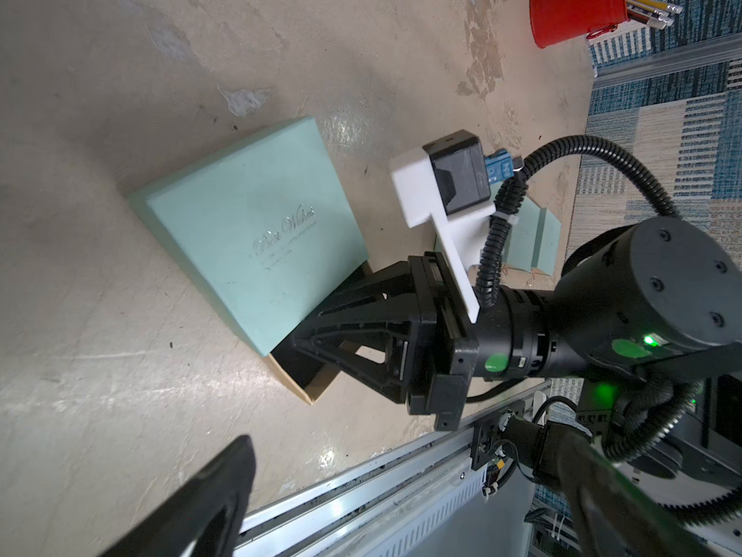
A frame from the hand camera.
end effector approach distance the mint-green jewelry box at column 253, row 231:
78 mm.
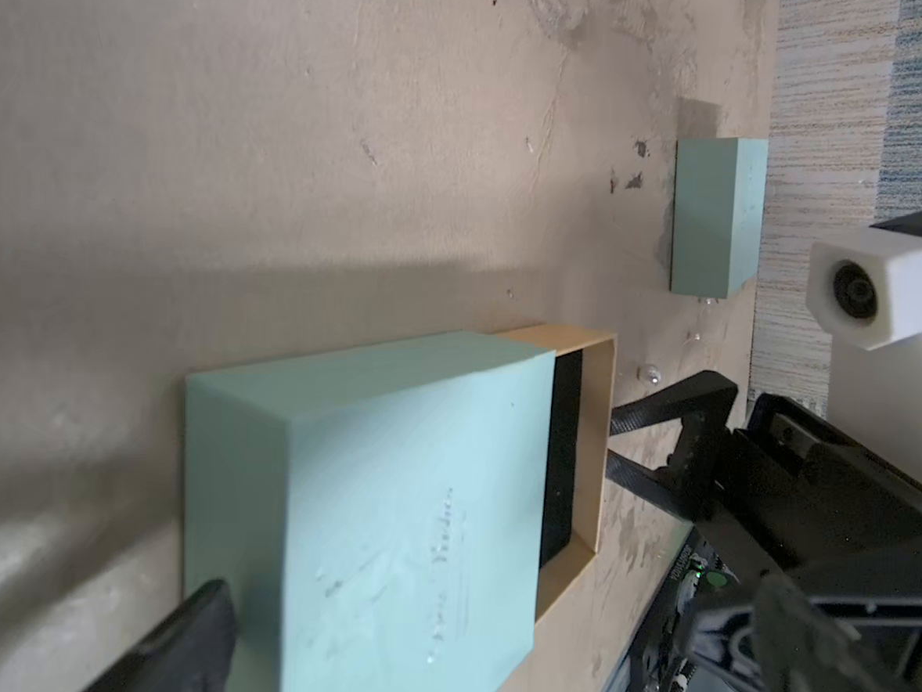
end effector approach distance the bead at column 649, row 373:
198 mm.
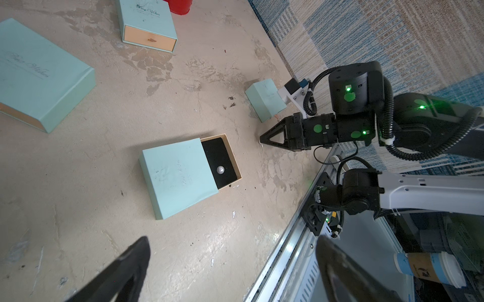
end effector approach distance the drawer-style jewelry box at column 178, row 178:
132 mm.
